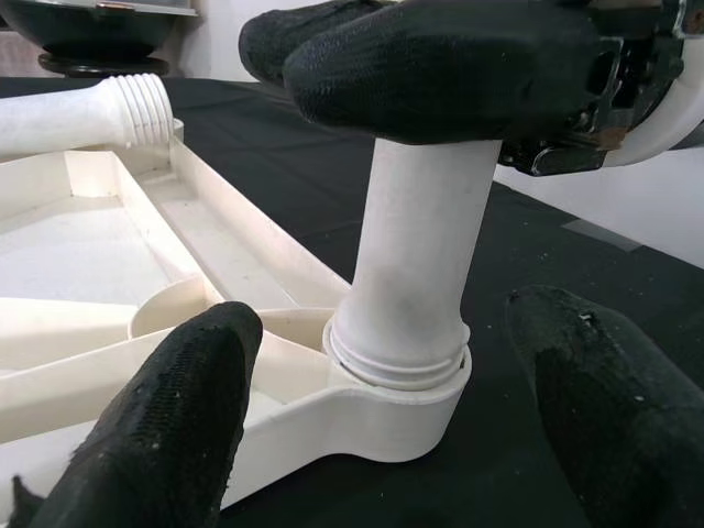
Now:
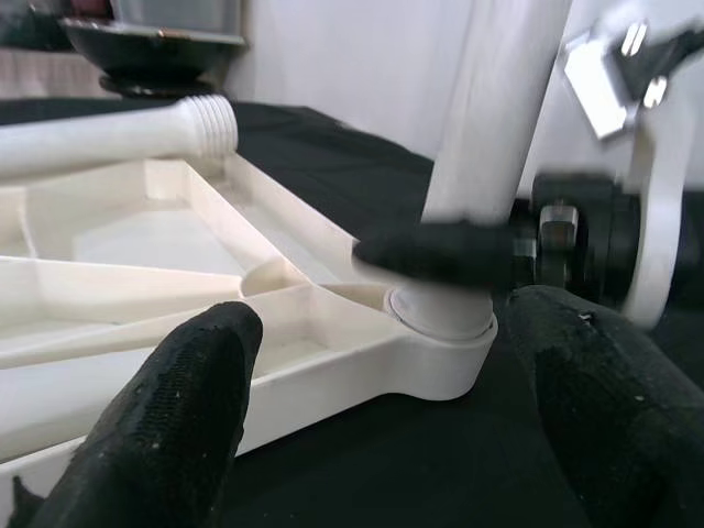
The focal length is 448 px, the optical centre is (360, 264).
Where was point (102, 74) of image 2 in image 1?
[42, 52]
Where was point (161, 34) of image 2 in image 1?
[101, 6]
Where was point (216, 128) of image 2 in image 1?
[145, 113]
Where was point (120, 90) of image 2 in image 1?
[63, 70]
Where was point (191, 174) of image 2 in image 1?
[119, 167]
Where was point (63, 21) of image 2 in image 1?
out of view
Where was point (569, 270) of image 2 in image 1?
hidden
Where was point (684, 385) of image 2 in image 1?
on the gripper
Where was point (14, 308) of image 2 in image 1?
out of view
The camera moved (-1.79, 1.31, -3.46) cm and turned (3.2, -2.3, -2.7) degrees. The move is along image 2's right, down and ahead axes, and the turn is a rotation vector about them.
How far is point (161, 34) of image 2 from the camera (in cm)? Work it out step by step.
Match in image 1: (101, 6)
Lens distortion: small
Corrected for the turn = (101, 6) rotated by (-3.2, 2.3, 2.7) degrees = (143, 33)
Disparity in x = 143 - 161 = -18 px
Pixels from centre = 143 - 360 = -217 px
Depth = (focal length * move right - pixels from centre * move ahead) / disparity = (448 * (-1.79) - (-217) * (-3.46)) / (-18) = (-801.92 - 750.82) / (-18) = -1552.74 / (-18) = 86.3 cm
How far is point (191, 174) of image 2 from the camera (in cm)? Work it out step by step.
Match in image 1: (119, 167)
Lens distortion: small
Corrected for the turn = (119, 167) rotated by (-3.2, 2.3, 2.7) degrees = (148, 184)
Disparity in x = 148 - 191 = -43 px
Pixels from centre = 148 - 360 = -212 px
Depth = (focal length * move right - pixels from centre * move ahead) / disparity = (448 * (-1.79) - (-212) * (-3.46)) / (-43) = (-801.92 - 733.52) / (-43) = -1535.44 / (-43) = 35.7 cm
